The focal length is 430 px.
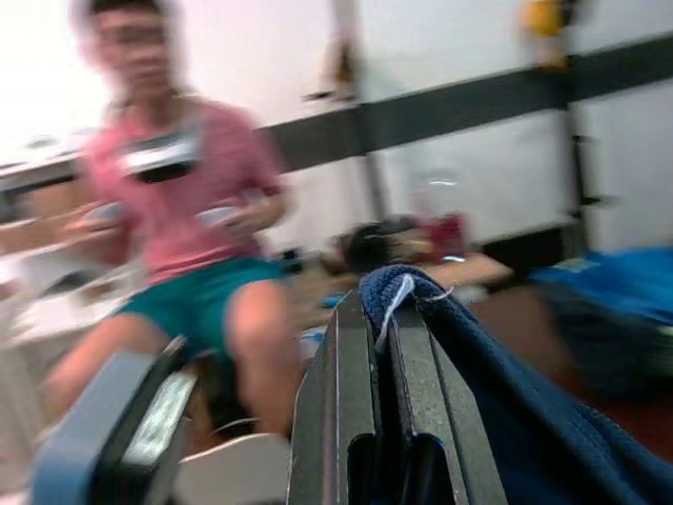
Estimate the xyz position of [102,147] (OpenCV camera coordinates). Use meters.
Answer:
(-0.570, -0.240, 1.032)

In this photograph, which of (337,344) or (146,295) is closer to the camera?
(337,344)

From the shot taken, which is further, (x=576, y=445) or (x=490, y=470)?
(x=576, y=445)

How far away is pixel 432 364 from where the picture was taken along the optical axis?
7.9cm

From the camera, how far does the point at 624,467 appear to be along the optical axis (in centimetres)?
10.7

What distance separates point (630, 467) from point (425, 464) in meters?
0.075

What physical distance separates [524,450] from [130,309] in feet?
3.204

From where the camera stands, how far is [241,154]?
1.113 m

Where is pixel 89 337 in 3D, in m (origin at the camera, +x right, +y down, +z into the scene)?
(-0.507, 0.186, 0.870)

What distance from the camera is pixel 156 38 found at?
36.30 inches

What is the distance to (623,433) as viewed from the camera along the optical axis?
0.112 metres

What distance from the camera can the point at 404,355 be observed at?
80 mm

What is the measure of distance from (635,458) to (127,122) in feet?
3.694

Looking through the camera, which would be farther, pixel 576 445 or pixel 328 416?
pixel 576 445

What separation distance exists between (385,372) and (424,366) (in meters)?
0.010

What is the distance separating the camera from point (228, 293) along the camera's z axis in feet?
3.277

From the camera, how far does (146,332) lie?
0.886 m
